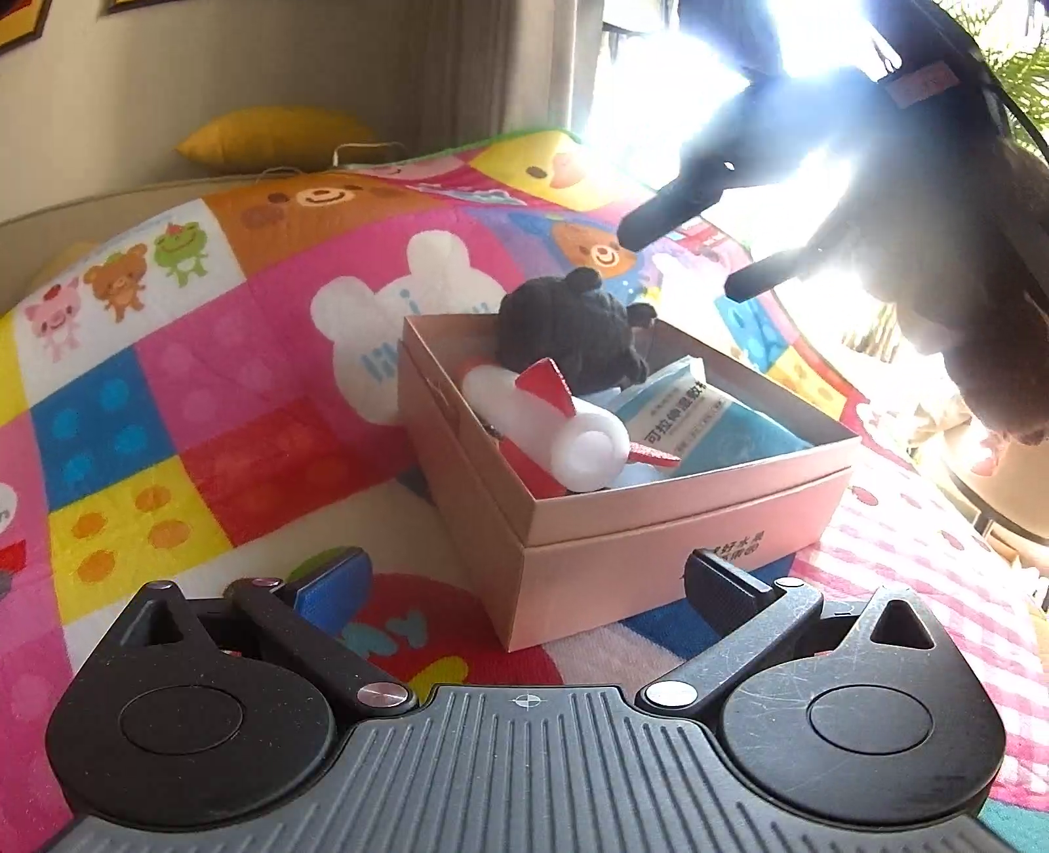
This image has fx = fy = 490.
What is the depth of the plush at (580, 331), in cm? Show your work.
Actual span: about 7.8 cm
Edges: (497, 320), (632, 338)
Span in the image = sqrt((632 - 497)^2 + (338 - 320)^2) = 136 px
Depth = focal length * actual span / span in the image = 490 * 7.8 / 136 = 28.1 cm
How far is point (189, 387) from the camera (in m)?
0.264
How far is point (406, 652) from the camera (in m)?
0.164
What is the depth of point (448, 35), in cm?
66.9
